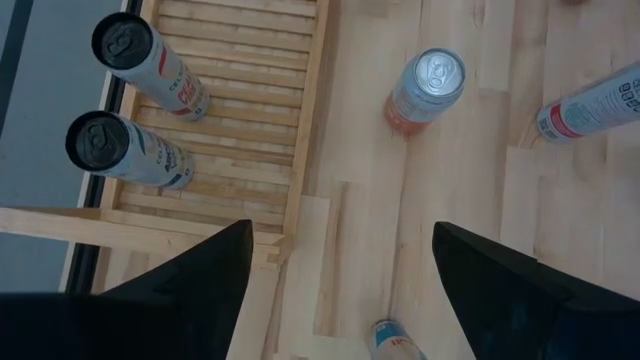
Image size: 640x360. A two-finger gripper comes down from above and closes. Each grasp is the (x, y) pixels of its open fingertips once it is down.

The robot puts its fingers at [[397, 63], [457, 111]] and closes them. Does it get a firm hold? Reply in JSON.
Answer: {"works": true}

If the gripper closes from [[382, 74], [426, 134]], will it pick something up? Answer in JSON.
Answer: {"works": false, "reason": "slips"}

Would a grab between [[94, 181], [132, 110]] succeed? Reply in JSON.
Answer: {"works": true}

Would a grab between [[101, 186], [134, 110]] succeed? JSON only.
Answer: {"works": true}

